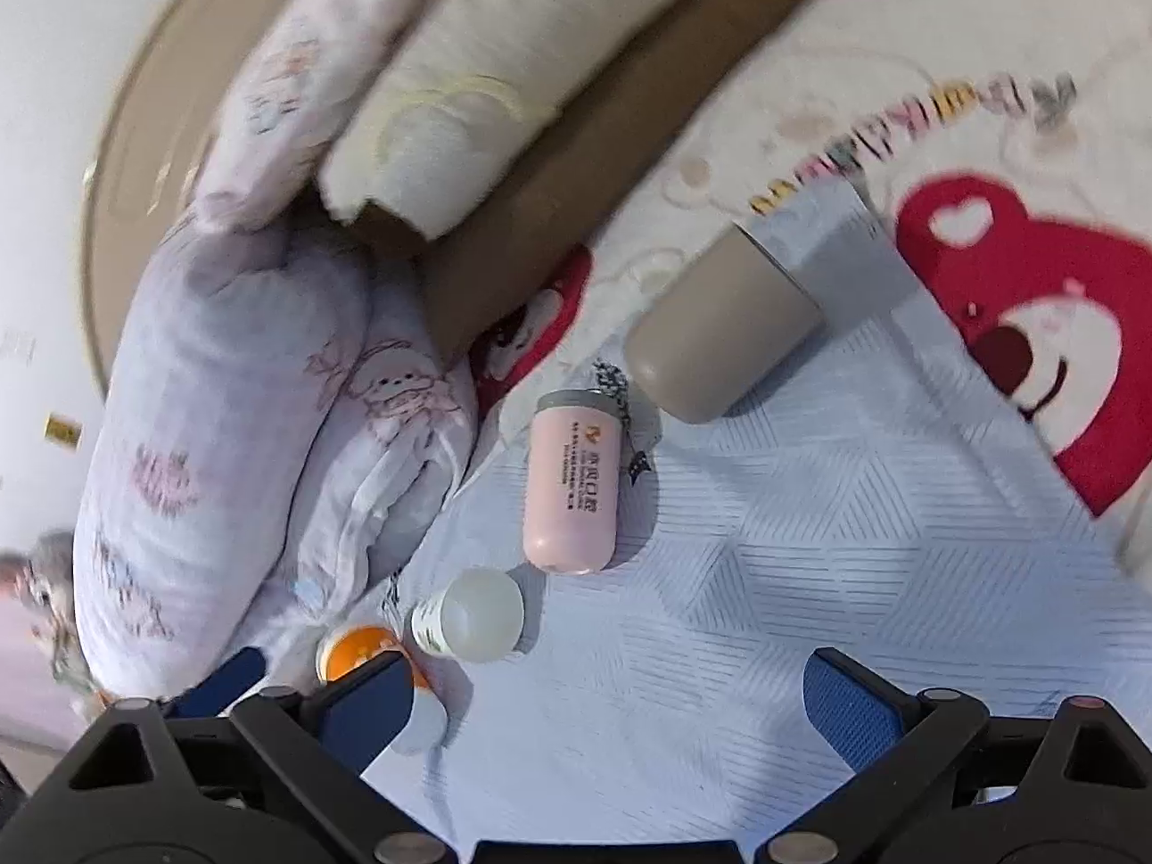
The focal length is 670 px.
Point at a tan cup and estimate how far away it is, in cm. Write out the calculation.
Position in the image: (720, 327)
Endpoints: (670, 284), (761, 382)
Span in the image = √((761 − 670)² + (382 − 284)²) = 134 px
Actual span ≈ 7.5 cm
Distance from the camera = focal length × actual span ÷ span in the image = 670 × 7.5 ÷ 134 = 37.5 cm
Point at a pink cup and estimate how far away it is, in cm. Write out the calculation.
Position in the image: (569, 488)
Endpoints: (567, 574), (577, 389)
Span in the image = √((577 − 567)² + (574 − 389)²) = 185 px
Actual span ≈ 12.1 cm
Distance from the camera = focal length × actual span ÷ span in the image = 670 × 12.1 ÷ 185 = 43.8 cm
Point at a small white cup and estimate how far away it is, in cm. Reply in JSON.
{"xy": [475, 613], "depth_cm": 47.2}
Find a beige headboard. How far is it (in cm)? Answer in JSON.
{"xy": [123, 158], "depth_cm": 69.0}
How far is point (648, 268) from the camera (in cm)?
53.2
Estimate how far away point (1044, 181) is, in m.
0.29
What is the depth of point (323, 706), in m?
0.10
